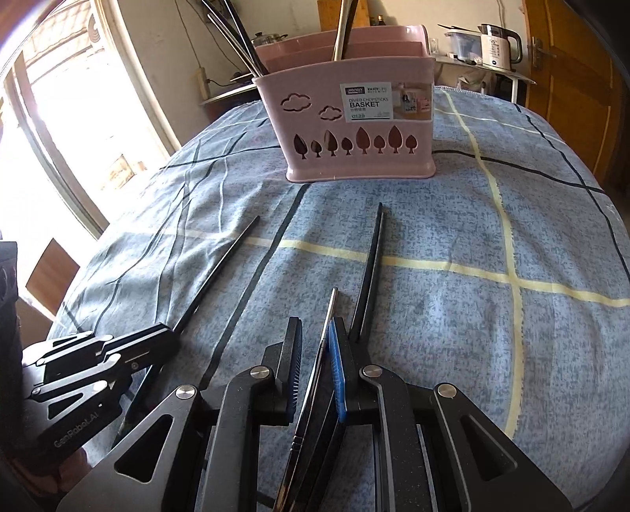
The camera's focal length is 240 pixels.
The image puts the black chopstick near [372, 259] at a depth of 14.9 centimeters.
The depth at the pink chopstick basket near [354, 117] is 16.6 centimeters.
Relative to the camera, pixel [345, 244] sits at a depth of 16.2 centimeters.
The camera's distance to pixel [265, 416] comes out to 6.5 centimeters.
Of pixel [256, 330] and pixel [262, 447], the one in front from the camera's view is pixel [262, 447].
